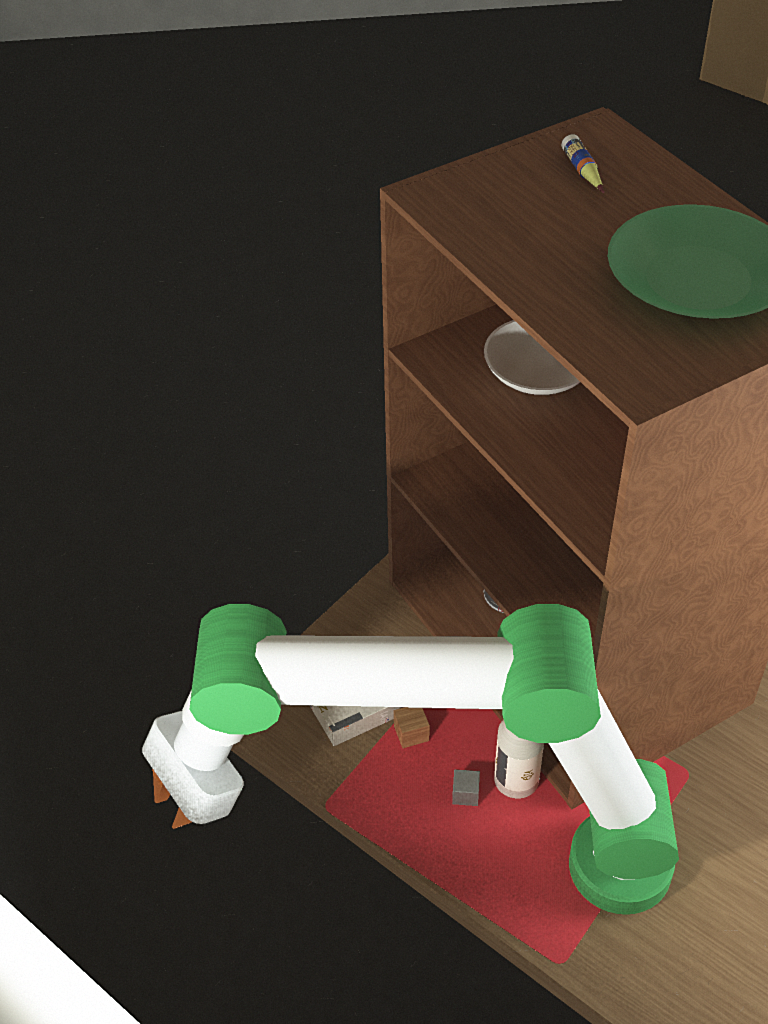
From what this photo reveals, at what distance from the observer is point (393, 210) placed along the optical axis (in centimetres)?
124.9

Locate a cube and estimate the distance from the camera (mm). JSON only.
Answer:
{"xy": [466, 787], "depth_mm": 1427}

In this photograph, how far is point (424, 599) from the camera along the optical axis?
5.343ft

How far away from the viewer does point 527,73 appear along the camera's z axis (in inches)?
149.96

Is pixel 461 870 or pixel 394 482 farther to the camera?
pixel 394 482

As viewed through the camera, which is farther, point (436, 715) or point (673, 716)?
point (436, 715)

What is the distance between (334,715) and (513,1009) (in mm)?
747

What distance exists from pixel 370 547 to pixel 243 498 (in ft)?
0.963

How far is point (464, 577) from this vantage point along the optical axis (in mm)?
1651

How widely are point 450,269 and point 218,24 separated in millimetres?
3008

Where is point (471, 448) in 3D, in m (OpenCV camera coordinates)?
(0.102, -0.074, 1.537)

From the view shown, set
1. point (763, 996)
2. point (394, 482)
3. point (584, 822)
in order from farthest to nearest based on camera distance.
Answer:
point (394, 482)
point (584, 822)
point (763, 996)

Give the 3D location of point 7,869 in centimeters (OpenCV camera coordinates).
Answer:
(-61.1, 58.0, 214.1)

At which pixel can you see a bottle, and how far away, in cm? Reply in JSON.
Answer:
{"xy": [517, 764], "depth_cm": 139.8}

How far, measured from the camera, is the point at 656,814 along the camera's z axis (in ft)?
4.189

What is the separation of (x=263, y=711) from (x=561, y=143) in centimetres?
61.3

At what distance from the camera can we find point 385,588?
1654 mm

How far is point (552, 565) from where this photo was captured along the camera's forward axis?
1.414 meters

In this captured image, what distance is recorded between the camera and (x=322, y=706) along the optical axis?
1.499 metres
